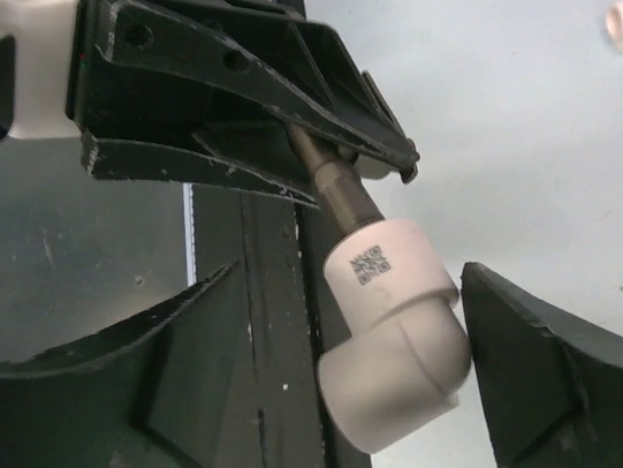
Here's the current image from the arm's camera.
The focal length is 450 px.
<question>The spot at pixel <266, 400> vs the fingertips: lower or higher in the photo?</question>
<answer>Lower.</answer>
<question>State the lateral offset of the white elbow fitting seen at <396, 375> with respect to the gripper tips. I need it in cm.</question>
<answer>Right: 1.2 centimeters.</answer>
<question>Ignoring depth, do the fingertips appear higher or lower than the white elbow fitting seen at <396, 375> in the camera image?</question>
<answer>Higher.</answer>
